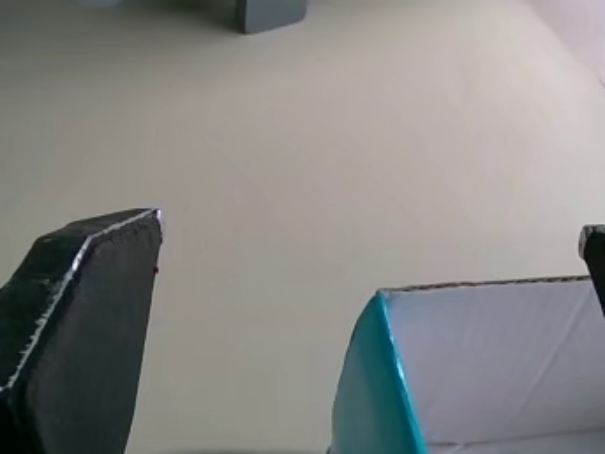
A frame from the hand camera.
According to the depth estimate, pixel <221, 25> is 371 mm from the camera.
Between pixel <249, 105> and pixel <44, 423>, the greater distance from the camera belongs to pixel <249, 105>.
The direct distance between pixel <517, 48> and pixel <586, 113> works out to 62 mm.
